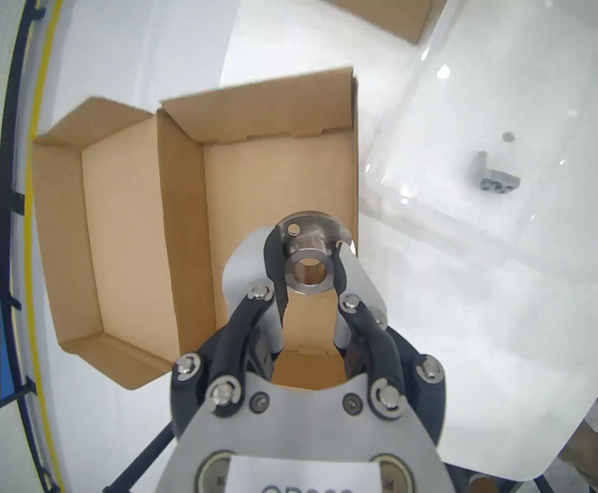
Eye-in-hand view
[INFO] the bushing at (x=304, y=285) z distance from camera: 0.143 metres
[INFO] real distance pixel (x=491, y=225) to the bushing at (x=304, y=285): 0.234 metres
[INFO] pixel (x=295, y=201) z distance from camera: 0.276 metres
[INFO] lens-to-pixel (x=244, y=213) distance: 0.294 metres
